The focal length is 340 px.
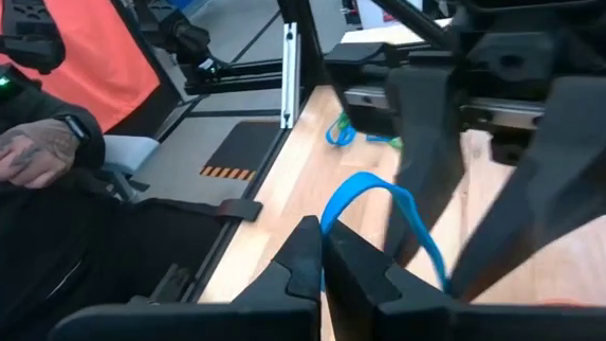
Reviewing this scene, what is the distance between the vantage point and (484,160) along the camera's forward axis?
0.356 m

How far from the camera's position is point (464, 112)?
0.148m

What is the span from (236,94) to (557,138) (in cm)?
245.7

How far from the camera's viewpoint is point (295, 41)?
19.53 inches

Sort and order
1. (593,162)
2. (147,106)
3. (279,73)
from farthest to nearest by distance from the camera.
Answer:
(147,106), (279,73), (593,162)

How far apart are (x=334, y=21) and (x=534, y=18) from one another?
2.521 m

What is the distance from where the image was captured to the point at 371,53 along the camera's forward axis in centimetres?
16.2

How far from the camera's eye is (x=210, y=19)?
12.899 ft

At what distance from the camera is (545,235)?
0.109 metres

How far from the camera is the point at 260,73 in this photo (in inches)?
25.09

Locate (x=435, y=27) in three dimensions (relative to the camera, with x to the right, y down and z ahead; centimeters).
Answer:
(16.7, -18.2, 43.9)

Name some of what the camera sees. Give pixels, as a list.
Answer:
- blue rubber band [391,215]

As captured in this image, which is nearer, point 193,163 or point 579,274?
point 579,274

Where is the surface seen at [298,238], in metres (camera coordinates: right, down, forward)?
(-0.001, 0.017, 0.086)

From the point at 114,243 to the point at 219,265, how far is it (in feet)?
1.514

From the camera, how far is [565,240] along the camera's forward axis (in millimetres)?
275

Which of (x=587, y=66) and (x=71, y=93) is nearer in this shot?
(x=587, y=66)

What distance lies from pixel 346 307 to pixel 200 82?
63.6cm
